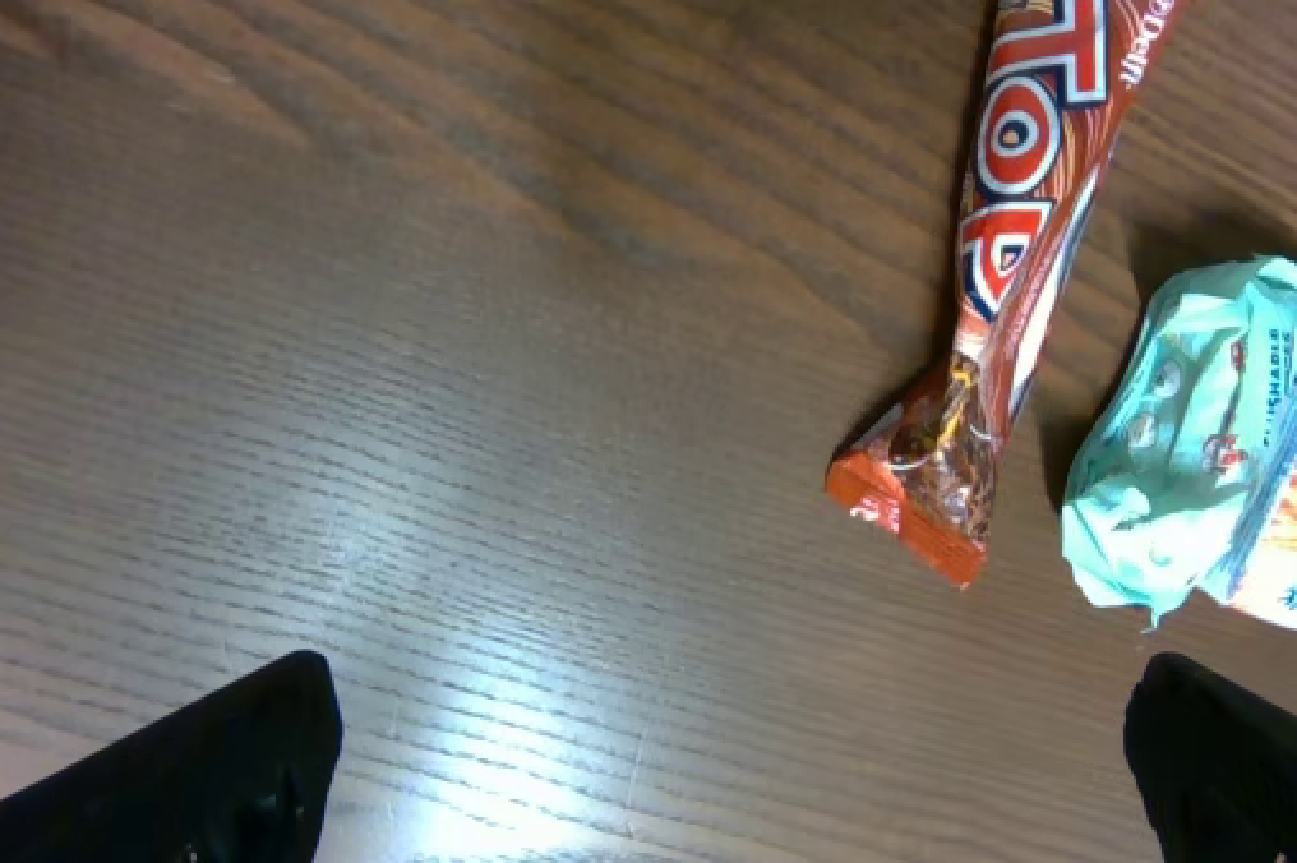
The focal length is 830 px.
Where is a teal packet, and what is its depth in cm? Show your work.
Position in the image: (1170, 463)
Edge pixels: (1105, 603), (1271, 258)
Span in the image = √((1271 - 1105)² + (603 - 258)²) = 383 px
Physical span ≈ 11.4 cm
Distance = focal length × physical span / span in the image = 830 × 11.4 / 383 = 24.7 cm
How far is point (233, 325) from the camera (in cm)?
22.0
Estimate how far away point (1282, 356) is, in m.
0.243
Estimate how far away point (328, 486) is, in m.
0.233
